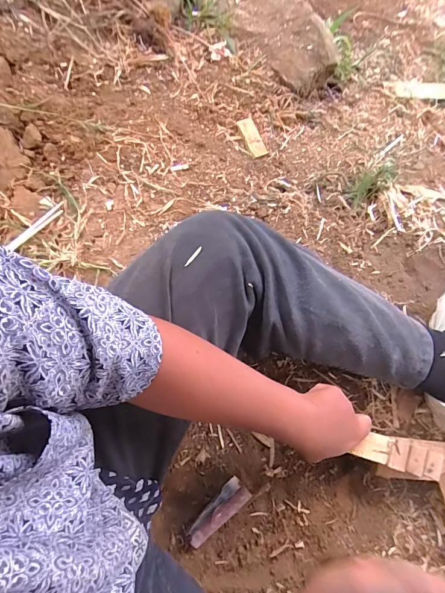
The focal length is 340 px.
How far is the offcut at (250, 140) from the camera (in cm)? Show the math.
Edges: (243, 119), (260, 157)
Actual span: about 9.0 cm
Span in pixels = sqrt((260 - 243)^2 + (157 - 119)^2) = 42 px
Depth = focal length * actual span / span in pixels = 340 * 9.0 / 42 = 72.9 cm
